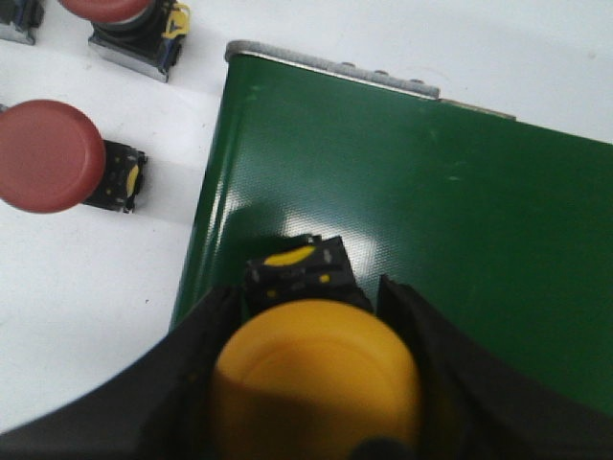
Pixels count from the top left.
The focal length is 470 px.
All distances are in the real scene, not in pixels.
The vector from the spot at [102, 101] to the spot at [565, 415] has a length of 22.9 cm.
The estimated distance from the spot at [64, 349] to the spot at [481, 170] is 20.2 cm.
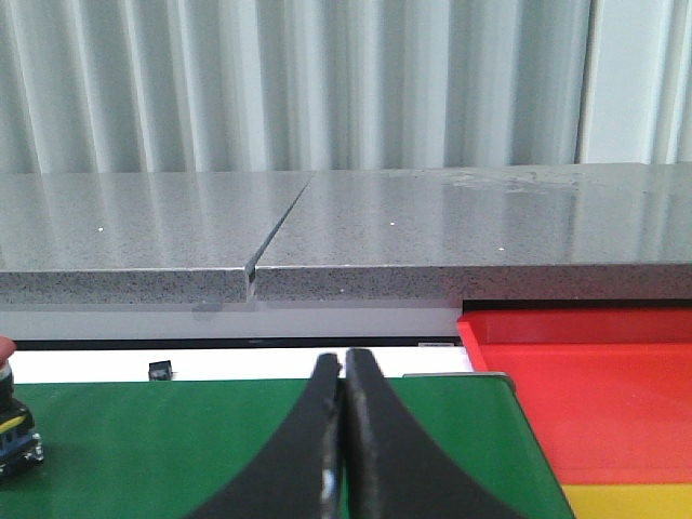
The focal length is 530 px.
The vector from the spot at [183, 114] to the spot at [638, 143] has a length of 92.2 cm.
The estimated distance from the spot at [503, 133] to the spot at [20, 82] is 100.0 cm.
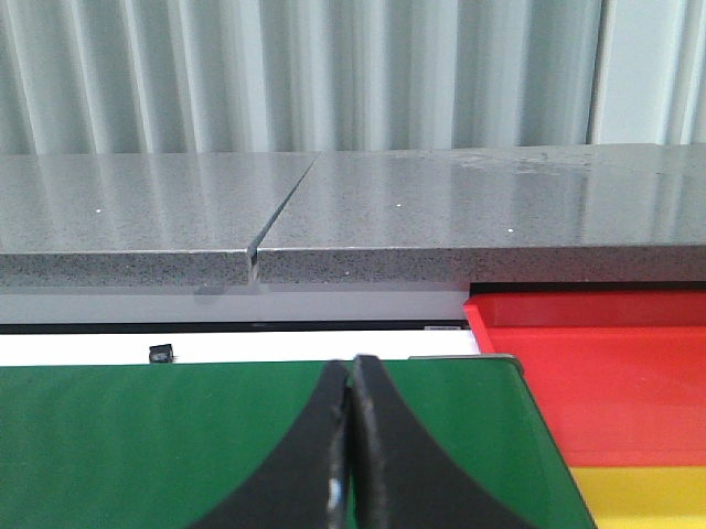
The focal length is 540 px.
The vector from the spot at [448, 67] to the spot at [92, 94] has a length of 70.8 cm.
The estimated distance from the spot at [81, 111] to the spot at [453, 54] is 76.7 cm.
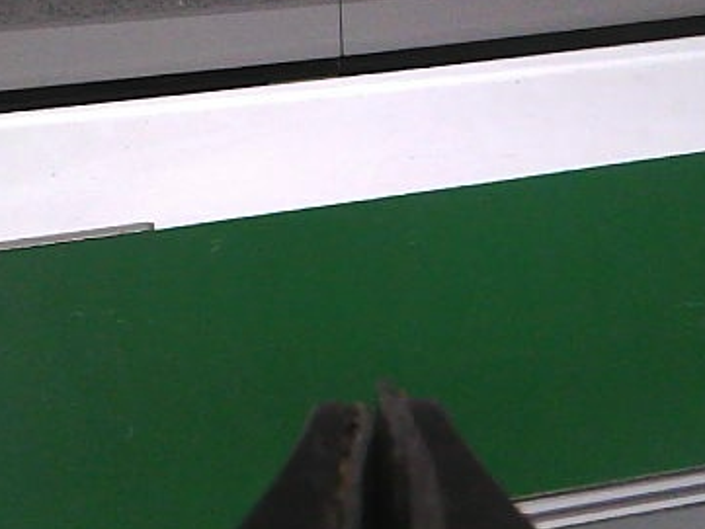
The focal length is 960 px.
The vector from the spot at [129, 184] to the spot at [227, 311] has a length of 18.1 cm.
The estimated distance from the spot at [399, 63] to the spot at [674, 500] is 34.7 cm.
